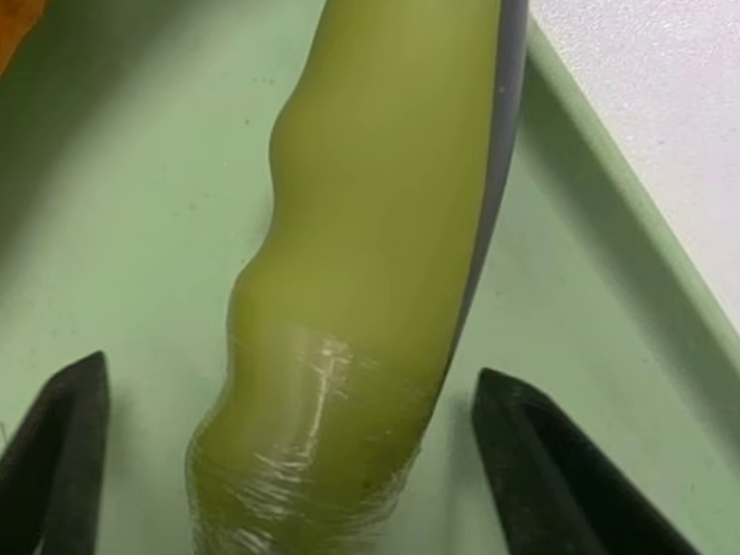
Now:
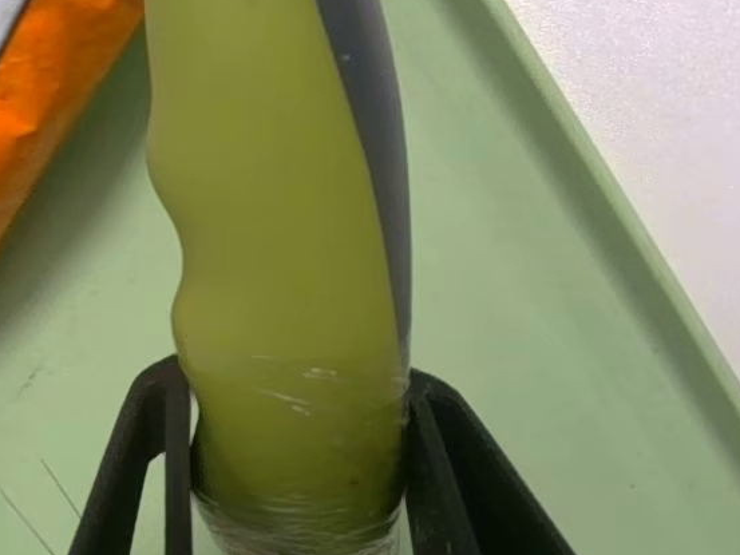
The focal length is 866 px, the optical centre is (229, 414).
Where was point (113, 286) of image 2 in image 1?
[11, 382]
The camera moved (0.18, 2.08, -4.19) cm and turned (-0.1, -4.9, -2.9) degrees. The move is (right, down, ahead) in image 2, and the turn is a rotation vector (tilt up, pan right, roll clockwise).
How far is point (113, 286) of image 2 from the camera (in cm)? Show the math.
In image 1: (11, 382)
Lens distortion: small
With the camera's turn undone = (11, 382) rotated by (0.1, 4.9, 2.9) degrees = (90, 372)
Shift in y = 372 - 286 = 86 px
Pixels from centre = 372 - 414 = -42 px
Depth = (focal length × move down - pixels from centre × move ahead) / shift = (866 × 2.08 - (-42) × (-4.19)) / 86 = (1801.28 - 175.98) / 86 = 1625.3 / 86 = 18.9 cm
